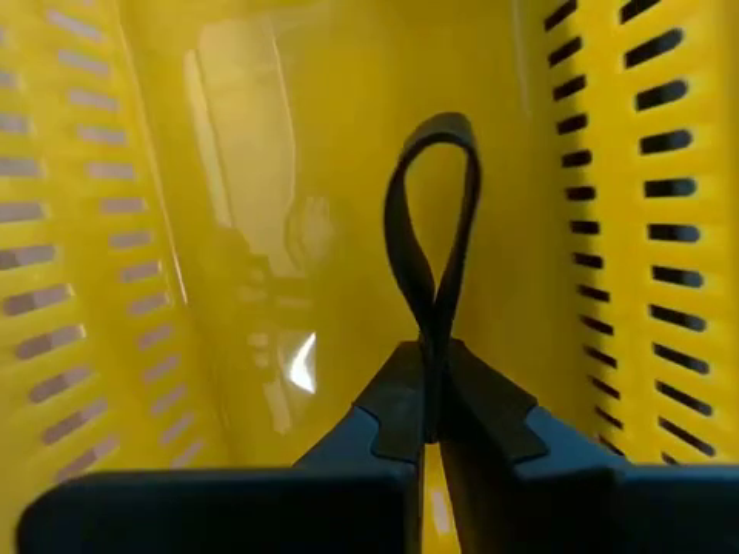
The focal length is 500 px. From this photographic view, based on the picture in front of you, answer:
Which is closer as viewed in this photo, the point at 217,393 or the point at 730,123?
the point at 730,123

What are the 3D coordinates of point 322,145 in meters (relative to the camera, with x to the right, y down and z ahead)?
(-0.010, -0.030, 0.113)

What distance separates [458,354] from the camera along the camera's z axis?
0.096 metres

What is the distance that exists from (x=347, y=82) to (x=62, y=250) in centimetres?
6.5

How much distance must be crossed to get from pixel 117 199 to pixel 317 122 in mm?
45

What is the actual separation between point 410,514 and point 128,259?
0.088 meters

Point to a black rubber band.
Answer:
(434,231)

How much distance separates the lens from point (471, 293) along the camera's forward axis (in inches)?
4.61

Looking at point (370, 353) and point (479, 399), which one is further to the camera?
point (370, 353)

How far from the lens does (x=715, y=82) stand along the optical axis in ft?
0.208

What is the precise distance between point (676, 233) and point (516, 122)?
4.5 cm

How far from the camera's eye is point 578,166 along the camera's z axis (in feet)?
0.328

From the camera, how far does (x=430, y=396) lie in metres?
0.083

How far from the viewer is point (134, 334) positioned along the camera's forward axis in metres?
0.102

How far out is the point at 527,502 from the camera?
0.054m

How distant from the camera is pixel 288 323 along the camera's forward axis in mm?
120

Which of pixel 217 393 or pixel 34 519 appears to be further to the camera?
pixel 217 393

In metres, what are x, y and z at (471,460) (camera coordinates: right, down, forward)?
(0.015, 0.027, 0.073)
